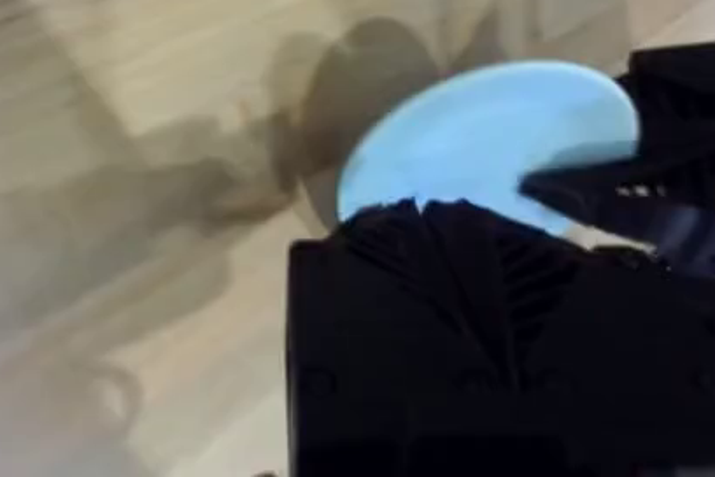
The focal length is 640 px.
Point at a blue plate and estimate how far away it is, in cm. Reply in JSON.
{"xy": [517, 118], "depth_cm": 22.7}
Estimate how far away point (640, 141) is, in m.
0.234
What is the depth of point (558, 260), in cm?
16.0
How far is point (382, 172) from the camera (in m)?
0.237
